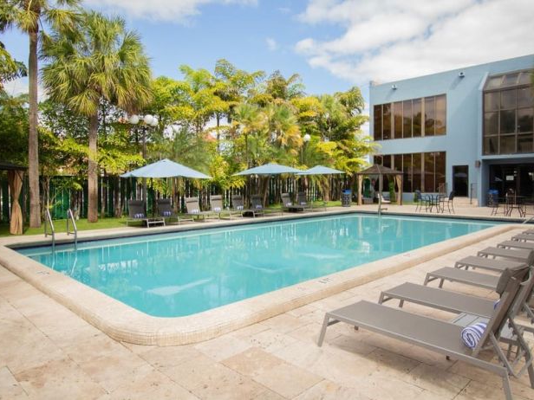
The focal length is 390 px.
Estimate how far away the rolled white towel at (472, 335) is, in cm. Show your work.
Edges: (483, 322), (468, 348)
True span ≈ 20.2 cm
Apparent span = √((483 − 468)² + (348 − 322)²) = 30 px
Distance = focal length × true span ÷ apparent span = 390 × 20.2 ÷ 30 = 262.6 cm
